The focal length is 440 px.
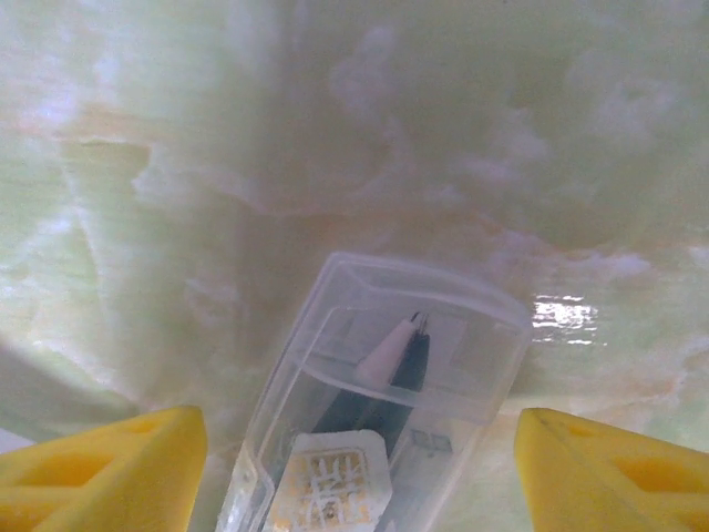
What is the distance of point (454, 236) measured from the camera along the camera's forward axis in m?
0.087

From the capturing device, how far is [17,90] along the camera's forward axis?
0.074 m

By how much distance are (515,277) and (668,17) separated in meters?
0.052

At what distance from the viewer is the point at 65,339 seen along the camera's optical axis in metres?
0.091

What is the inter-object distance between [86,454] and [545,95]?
100 millimetres

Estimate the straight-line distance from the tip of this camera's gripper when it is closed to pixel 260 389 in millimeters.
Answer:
22

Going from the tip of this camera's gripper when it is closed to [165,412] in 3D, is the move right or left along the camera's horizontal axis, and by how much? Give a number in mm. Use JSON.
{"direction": "left", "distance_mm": 38}

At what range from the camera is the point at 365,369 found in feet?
0.286

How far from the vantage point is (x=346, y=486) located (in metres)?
0.084

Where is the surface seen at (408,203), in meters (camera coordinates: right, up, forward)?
(0.010, 0.012, 0.084)

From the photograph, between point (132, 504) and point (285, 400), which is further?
point (285, 400)

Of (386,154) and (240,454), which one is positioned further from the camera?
(240,454)

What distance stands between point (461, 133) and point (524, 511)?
101 millimetres

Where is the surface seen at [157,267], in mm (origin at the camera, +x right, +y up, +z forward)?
(-39, 0, 86)

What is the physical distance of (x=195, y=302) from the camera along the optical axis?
89 mm

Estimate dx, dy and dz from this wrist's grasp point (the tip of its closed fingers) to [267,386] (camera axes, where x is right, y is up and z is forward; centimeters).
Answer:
(-2.1, 0.3, 0.2)

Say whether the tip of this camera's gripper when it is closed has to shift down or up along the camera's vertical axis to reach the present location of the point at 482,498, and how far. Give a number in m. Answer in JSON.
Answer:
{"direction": "down", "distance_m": 0.031}

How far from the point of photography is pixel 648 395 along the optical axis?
0.104 metres

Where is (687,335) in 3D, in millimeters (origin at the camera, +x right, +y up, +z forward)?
(76, -16, 98)

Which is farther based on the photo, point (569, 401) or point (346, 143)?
point (569, 401)

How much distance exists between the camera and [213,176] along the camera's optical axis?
8.0 centimetres

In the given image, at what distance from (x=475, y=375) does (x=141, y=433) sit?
2.69 inches

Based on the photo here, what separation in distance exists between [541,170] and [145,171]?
7.4 centimetres

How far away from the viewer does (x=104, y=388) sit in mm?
96

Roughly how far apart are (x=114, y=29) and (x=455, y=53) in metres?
0.057
